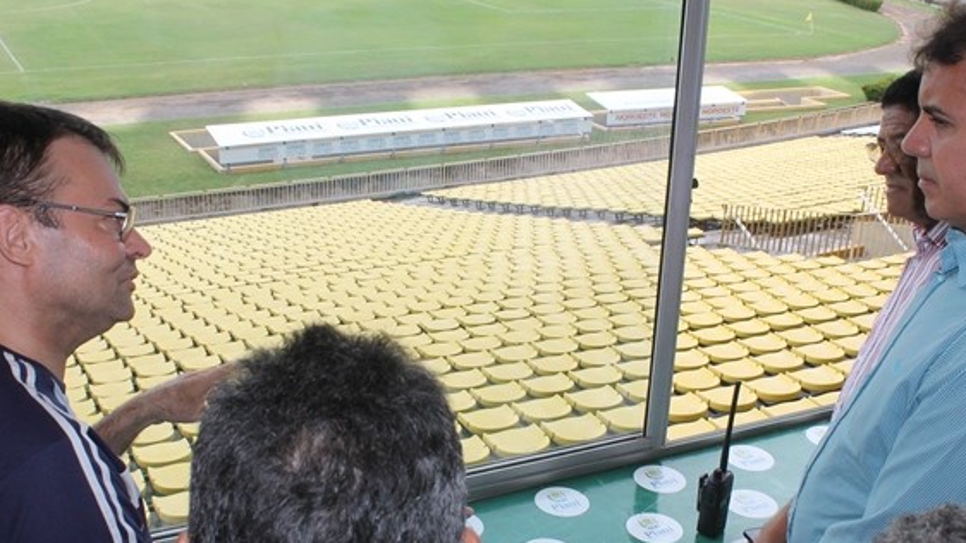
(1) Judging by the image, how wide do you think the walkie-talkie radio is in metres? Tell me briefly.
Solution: It's about 0.05m across.
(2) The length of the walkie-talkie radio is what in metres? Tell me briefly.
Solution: Estimated 0.26m.
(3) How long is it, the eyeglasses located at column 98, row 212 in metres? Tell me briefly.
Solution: Estimated 0.14m.
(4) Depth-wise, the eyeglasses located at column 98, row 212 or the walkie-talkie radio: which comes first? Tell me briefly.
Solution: The eyeglasses, by the look of it.
